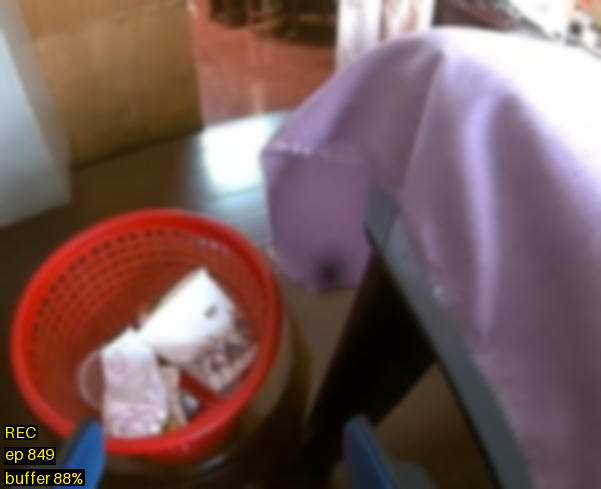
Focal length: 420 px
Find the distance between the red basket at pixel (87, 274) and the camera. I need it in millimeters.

340 millimetres.

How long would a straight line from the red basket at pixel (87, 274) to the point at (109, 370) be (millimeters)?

92 millimetres.

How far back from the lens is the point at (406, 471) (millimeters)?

84 millimetres.

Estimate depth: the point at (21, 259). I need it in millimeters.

1005 millimetres.

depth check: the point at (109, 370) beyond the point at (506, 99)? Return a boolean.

True

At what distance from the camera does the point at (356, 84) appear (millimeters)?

192 millimetres.

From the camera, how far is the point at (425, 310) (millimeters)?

205 millimetres.

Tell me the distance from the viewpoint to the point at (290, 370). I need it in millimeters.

458 millimetres.

